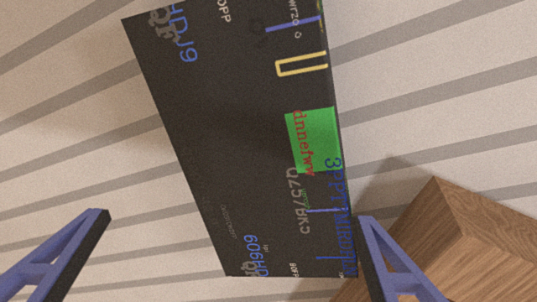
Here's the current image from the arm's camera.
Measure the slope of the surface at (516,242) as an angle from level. ~90 deg
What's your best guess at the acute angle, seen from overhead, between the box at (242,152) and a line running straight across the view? ~76 deg
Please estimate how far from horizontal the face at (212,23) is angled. ~0 deg
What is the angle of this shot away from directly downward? ~31 deg
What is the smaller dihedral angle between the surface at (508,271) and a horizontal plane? ~0 deg
